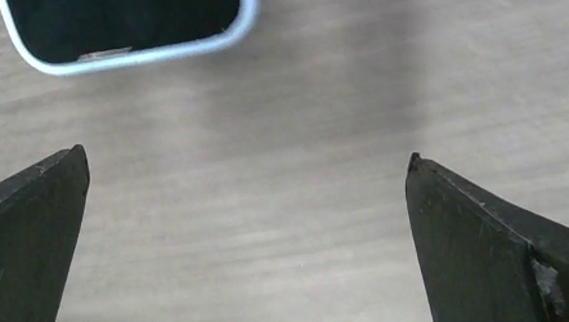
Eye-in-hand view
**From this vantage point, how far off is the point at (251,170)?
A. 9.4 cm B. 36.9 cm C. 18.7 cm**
C.

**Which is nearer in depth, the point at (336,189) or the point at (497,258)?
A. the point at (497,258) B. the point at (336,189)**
A.

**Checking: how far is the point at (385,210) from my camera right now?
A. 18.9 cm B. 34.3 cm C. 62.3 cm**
A.

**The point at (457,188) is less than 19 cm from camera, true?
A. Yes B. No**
A.

